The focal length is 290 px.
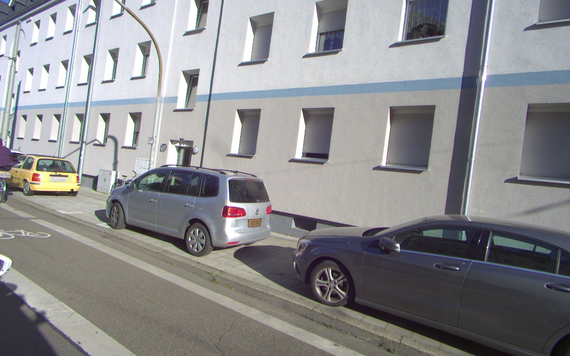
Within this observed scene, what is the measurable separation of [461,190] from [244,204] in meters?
4.73

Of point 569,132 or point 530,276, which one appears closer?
point 530,276

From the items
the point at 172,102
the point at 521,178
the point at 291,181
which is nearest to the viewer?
the point at 521,178

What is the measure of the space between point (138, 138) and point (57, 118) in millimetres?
7837

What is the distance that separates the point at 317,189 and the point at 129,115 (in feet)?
32.8

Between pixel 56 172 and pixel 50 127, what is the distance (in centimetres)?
965

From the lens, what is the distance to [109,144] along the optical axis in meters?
13.9

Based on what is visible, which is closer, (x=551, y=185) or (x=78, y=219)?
(x=551, y=185)

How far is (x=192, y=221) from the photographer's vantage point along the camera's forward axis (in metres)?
5.85

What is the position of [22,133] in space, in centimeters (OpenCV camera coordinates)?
(-1806, -349, 2003)

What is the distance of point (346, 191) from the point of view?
7.73m

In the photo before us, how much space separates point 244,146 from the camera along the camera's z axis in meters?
10.1

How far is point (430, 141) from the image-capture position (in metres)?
7.14

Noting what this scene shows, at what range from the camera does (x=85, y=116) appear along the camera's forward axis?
49.9 feet

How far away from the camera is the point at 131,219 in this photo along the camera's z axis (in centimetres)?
656

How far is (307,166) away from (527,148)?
5.01 meters

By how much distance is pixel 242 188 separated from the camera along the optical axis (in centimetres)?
684

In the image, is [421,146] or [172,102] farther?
[172,102]

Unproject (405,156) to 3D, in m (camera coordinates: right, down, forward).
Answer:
(3.00, -0.71, 7.41)

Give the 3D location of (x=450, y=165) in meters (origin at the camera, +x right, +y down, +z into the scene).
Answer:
(3.67, -0.43, 6.56)

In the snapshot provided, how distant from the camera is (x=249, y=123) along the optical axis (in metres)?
10.1

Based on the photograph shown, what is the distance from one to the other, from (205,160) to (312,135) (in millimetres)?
4093

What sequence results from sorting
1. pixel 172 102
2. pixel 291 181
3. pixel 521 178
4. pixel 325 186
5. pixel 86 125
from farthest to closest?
pixel 86 125, pixel 172 102, pixel 291 181, pixel 325 186, pixel 521 178
